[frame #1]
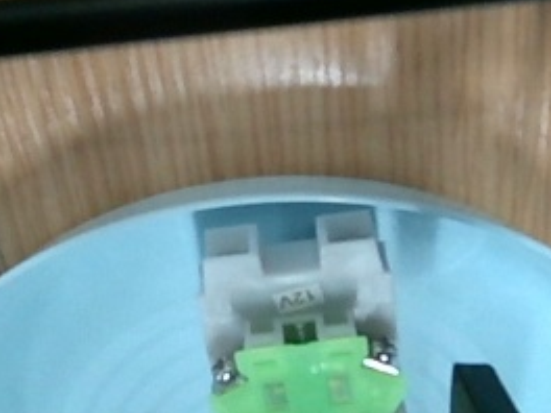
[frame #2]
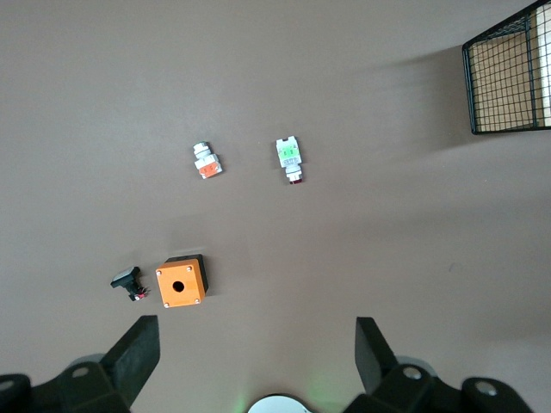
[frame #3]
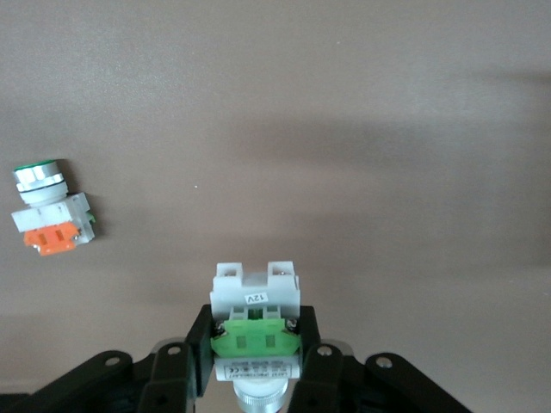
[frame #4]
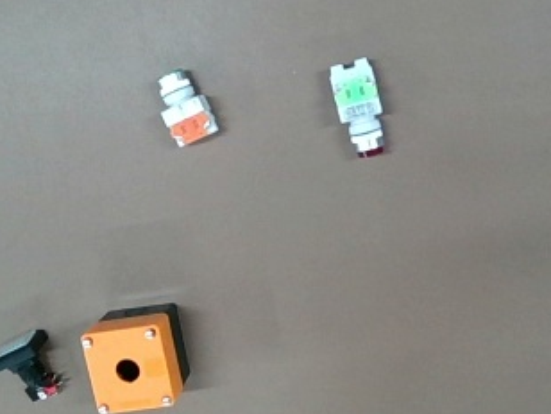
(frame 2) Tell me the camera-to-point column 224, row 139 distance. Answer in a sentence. Point column 224, row 139 has a depth from the camera of 0.621 m.
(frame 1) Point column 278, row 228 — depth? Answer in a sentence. The estimated depth of point column 278, row 228 from the camera is 0.158 m.
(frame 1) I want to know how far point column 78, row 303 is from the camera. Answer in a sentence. The distance from the camera to point column 78, row 303 is 0.174 m.
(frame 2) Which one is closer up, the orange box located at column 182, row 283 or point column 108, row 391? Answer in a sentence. Between the orange box located at column 182, row 283 and point column 108, row 391, the lens is nearest to point column 108, row 391.
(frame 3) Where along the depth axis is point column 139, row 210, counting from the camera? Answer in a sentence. In camera coordinates, point column 139, row 210 has a depth of 0.259 m.
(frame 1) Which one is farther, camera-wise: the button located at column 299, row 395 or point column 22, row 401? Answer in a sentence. Between the button located at column 299, row 395 and point column 22, row 401, the one lying at greater depth is point column 22, row 401.
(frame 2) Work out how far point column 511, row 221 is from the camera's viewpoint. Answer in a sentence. Point column 511, row 221 is at a depth of 0.632 m.
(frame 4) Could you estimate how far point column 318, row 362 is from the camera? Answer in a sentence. The camera sees point column 318, row 362 at a depth of 0.674 m.
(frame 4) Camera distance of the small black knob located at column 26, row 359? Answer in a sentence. Seen from the camera, the small black knob located at column 26, row 359 lies at a depth of 0.675 m.
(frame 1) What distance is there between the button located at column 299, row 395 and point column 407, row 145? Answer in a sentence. The direct distance between the button located at column 299, row 395 and point column 407, row 145 works out to 0.053 m.
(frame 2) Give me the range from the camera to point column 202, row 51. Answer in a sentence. Point column 202, row 51 is at a depth of 0.592 m.
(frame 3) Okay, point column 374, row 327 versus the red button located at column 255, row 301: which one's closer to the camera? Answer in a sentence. Between the red button located at column 255, row 301 and point column 374, row 327, the nearer to the camera turns out to be the red button located at column 255, row 301.
